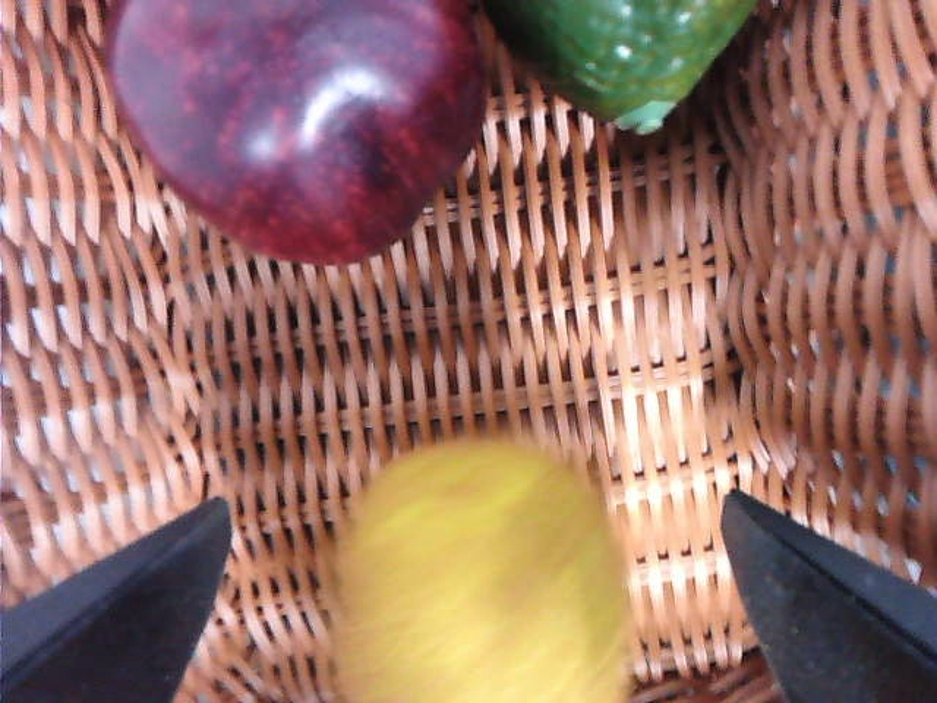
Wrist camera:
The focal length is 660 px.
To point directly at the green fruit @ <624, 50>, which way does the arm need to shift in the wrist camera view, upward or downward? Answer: Up from the camera's view.
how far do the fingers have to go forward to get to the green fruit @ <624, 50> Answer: About 1.5 cm along the axis.
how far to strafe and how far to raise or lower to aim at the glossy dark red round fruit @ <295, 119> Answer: Shift 2.9 cm left and 6.9 cm up.
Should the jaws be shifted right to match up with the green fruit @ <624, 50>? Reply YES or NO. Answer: YES
